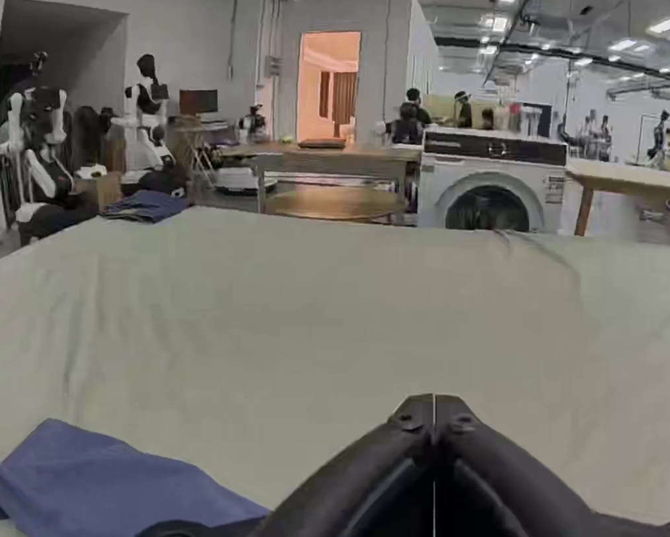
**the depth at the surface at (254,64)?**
Looks like 5.53 m.

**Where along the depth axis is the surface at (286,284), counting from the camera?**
0.73 m from the camera.

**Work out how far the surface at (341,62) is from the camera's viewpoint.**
About 5.98 m.

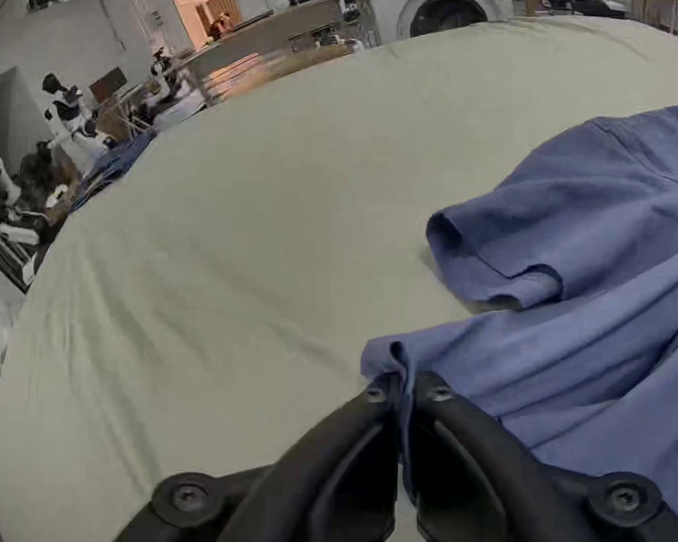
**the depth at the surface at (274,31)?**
Looks like 0.97 m.

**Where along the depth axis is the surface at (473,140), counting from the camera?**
0.26 m from the camera.

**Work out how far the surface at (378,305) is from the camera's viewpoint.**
About 0.19 m.

